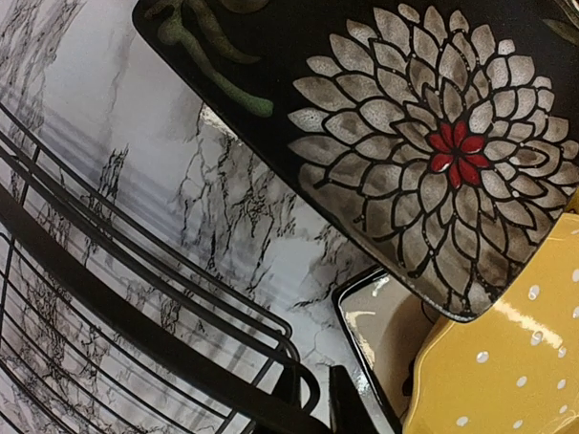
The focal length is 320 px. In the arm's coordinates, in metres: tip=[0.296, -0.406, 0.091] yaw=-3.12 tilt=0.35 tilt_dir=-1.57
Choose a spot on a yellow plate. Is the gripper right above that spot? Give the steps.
Yellow plate: at (523, 369)
Going straight down, the gripper lands at: (314, 298)
Error right in the image ~ 0.126 m
Error up in the image ~ -0.051 m
Image right, in the arm's axes = (cos(yaw), sin(yaw)) = (cos(-3.12), sin(-3.12)) = (-1.000, -0.022)
Image up, in the arm's axes = (-sin(yaw), cos(yaw)) = (0.022, -1.000)
Move = error right * image right + error up * image up = 0.126 * (-1.000, -0.022) + (-0.051) * (0.022, -1.000) = (-0.127, 0.048) m
New position = tip + move = (0.296, -0.406) + (-0.127, 0.048) = (0.169, -0.358) m
Distance to move = sqrt((-0.127)**2 + 0.048**2) = 0.136 m
Lined up (within 0.02 m)? 0.136 >= 0.02, so no
